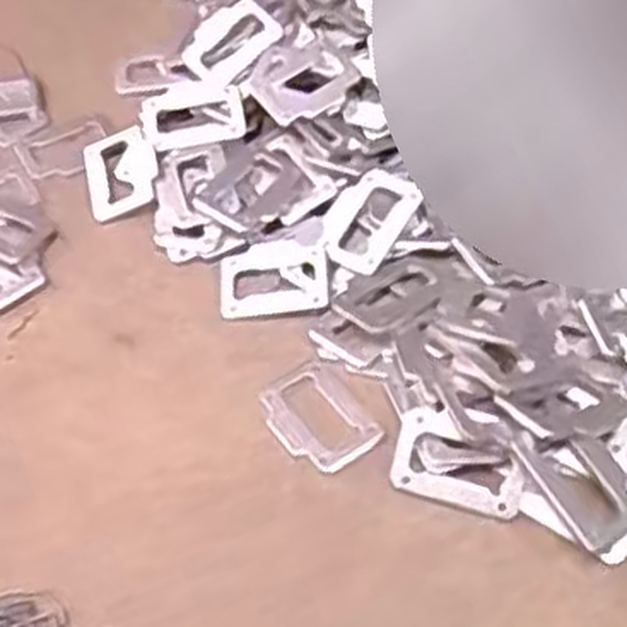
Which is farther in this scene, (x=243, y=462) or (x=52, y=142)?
(x=52, y=142)

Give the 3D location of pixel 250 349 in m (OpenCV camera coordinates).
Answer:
(-0.029, 0.016, 0.469)

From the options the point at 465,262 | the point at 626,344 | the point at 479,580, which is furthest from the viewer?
the point at 465,262

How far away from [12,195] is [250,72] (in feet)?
0.463

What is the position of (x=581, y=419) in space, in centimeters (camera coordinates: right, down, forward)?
(10.5, 4.2, 41.6)

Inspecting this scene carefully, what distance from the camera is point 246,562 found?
40.9 centimetres

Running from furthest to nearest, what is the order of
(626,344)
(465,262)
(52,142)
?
(52,142)
(465,262)
(626,344)

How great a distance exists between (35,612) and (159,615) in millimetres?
46

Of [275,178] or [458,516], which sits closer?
[458,516]

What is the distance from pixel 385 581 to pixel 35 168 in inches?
11.19

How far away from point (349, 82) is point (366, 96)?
0.041 ft

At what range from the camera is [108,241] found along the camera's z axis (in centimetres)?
51.3

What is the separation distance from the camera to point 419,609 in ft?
1.299

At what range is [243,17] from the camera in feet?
1.853

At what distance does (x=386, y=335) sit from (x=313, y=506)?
8.4 cm

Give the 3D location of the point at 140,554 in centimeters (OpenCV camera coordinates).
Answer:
(-6.8, 9.4, 40.9)

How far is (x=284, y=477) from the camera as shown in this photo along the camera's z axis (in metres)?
0.432

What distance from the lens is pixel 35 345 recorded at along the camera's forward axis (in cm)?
47.0

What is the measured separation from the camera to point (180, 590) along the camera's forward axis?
40.0 cm

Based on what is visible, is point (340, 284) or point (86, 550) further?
point (340, 284)

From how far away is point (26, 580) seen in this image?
40.0 cm

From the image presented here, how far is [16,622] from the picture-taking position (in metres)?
0.386

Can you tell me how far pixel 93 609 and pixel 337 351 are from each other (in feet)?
0.496
